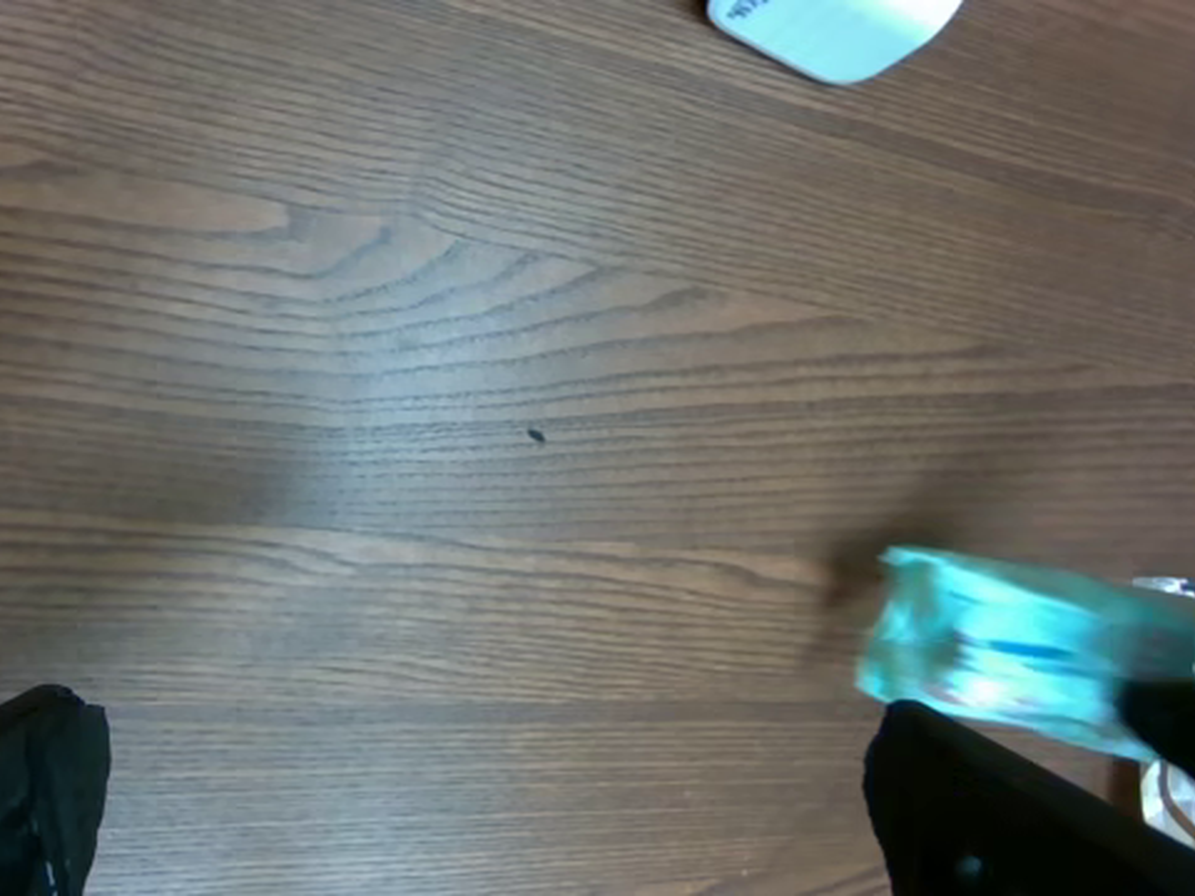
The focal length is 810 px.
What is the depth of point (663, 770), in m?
0.38
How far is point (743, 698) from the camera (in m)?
0.39
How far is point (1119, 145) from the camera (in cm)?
44.2
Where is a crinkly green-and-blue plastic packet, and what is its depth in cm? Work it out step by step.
Pixel: (1009, 643)
Edges: (1021, 724), (1057, 572)
Span in the image = √((1057 - 1021)² + (724 - 572)²) = 156 px
Real span ≈ 6.8 cm
Distance = focal length × real span / span in the image = 810 × 6.8 / 156 = 35.3 cm
